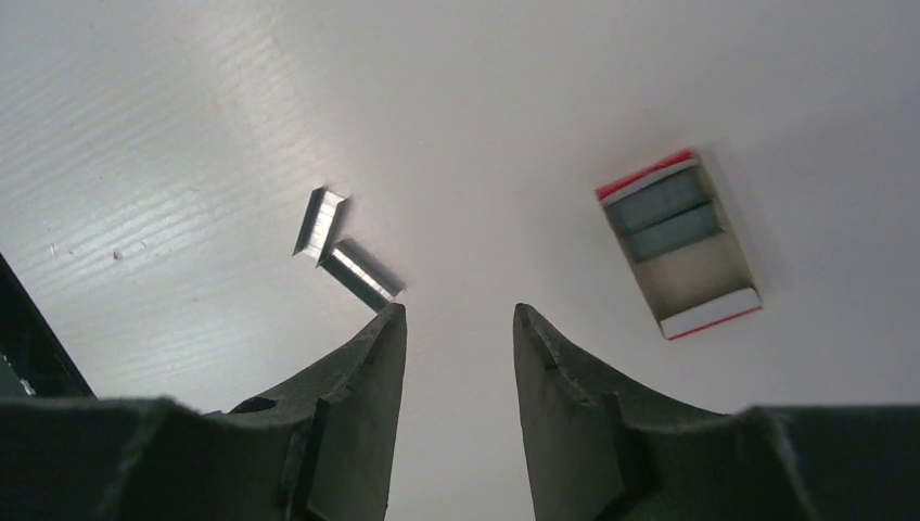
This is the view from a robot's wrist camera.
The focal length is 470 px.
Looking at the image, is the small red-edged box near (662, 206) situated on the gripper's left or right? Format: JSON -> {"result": "right"}
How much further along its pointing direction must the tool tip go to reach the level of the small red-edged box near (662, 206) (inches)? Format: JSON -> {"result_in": 1.8}
